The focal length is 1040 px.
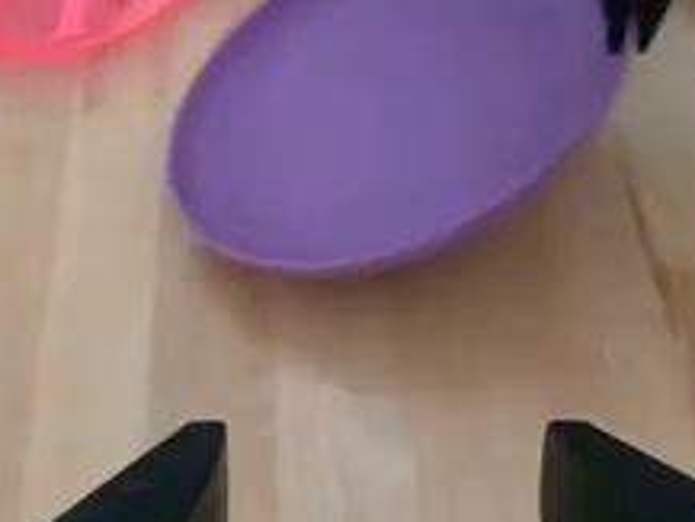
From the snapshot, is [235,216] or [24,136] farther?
[24,136]

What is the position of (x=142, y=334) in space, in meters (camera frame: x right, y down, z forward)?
(-0.081, 0.029, 0.405)

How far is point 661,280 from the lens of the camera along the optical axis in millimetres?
381

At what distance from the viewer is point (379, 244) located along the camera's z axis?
0.388m

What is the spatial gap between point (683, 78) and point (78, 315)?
0.269 meters

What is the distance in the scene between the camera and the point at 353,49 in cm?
46.9

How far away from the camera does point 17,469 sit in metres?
0.375

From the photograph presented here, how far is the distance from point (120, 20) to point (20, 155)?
0.305 feet

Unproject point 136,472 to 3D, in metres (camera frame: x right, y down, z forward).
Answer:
(-0.019, 0.019, 0.090)

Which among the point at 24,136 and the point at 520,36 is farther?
the point at 24,136

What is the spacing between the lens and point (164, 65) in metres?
0.507

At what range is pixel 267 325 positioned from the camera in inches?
15.64

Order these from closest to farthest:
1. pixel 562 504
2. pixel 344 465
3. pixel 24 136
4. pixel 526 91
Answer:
pixel 562 504 < pixel 344 465 < pixel 526 91 < pixel 24 136

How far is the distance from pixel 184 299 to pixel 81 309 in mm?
44

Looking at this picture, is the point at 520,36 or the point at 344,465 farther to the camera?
the point at 520,36

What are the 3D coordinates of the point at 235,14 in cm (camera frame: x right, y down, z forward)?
(-5.7, -12.3, 52.4)

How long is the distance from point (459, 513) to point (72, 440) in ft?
0.477

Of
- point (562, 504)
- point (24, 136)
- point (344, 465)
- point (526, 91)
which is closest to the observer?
point (562, 504)

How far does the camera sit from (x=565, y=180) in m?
0.419

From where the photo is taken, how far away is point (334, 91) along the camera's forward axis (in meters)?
0.457

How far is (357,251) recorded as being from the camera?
38.7 centimetres

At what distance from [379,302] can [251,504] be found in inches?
3.64

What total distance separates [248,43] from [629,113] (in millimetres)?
170
